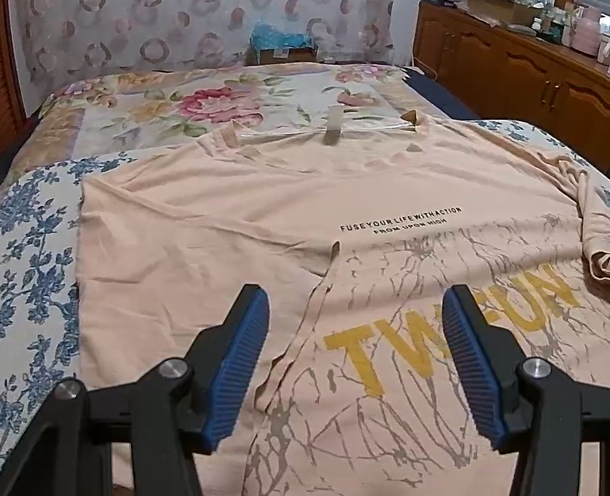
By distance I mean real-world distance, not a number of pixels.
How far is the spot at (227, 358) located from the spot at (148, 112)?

115.6 cm

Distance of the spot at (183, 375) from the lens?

7.8 cm

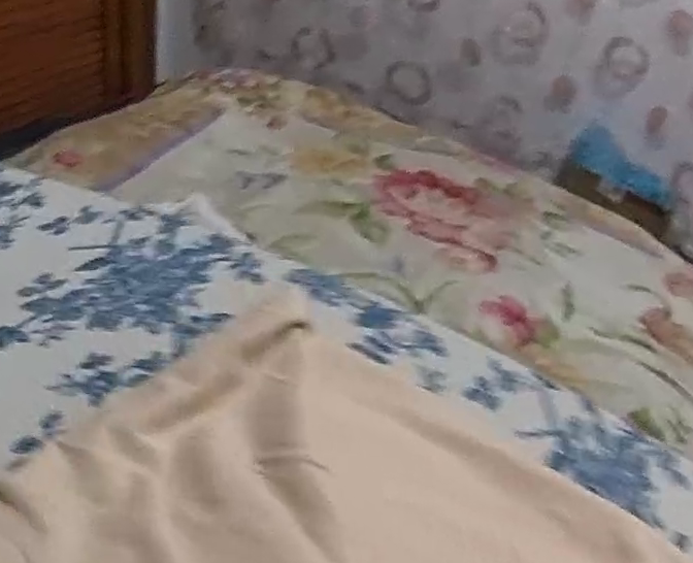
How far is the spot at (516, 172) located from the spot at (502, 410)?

112.0 cm

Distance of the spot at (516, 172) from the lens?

130.7 cm

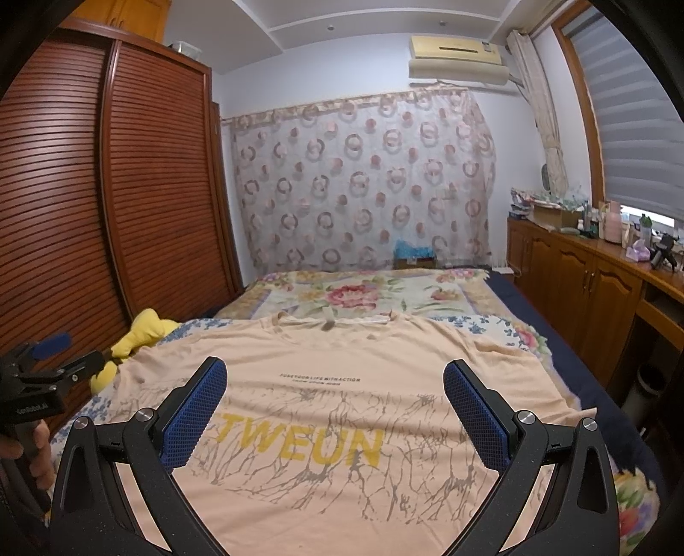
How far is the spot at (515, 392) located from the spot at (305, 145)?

221.7 cm

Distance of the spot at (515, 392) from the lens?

23.8 cm

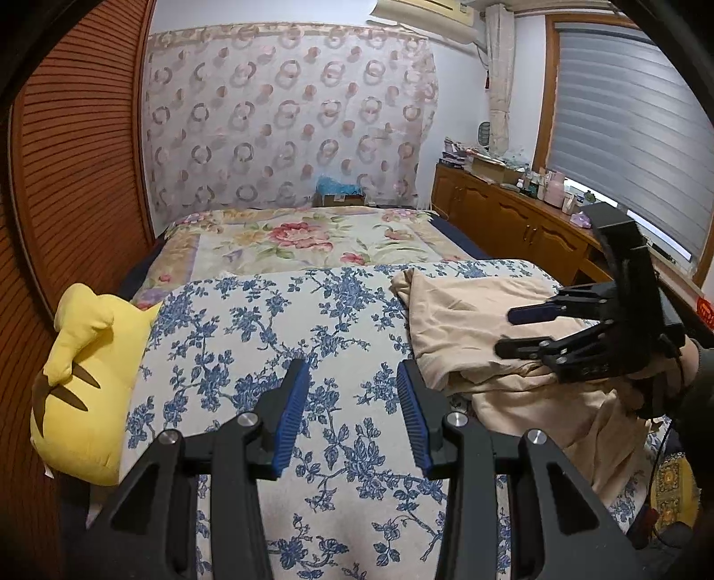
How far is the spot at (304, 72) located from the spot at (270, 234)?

134.1 cm

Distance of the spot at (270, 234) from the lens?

113.2 cm

